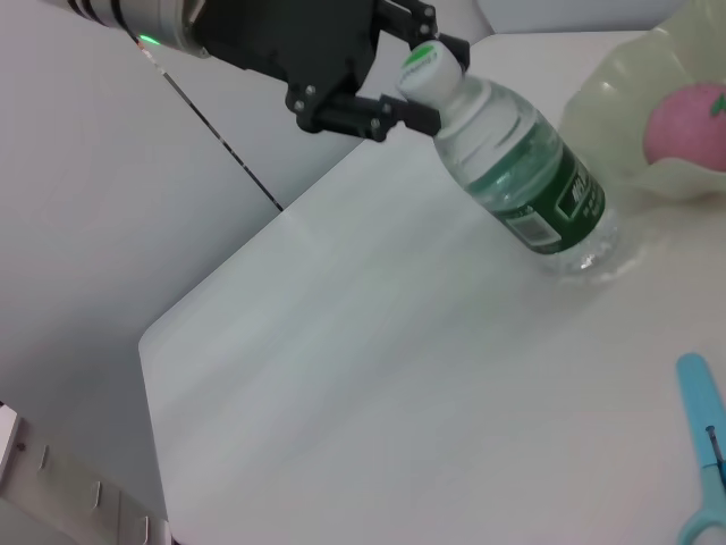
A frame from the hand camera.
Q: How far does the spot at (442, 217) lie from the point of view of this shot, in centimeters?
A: 62 cm
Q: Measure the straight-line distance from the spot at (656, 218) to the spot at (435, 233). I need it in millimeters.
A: 202 mm
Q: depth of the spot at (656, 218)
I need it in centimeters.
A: 45 cm
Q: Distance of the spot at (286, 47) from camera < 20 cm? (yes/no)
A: no
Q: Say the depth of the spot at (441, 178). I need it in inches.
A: 27 in
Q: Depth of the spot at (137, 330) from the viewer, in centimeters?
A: 85 cm
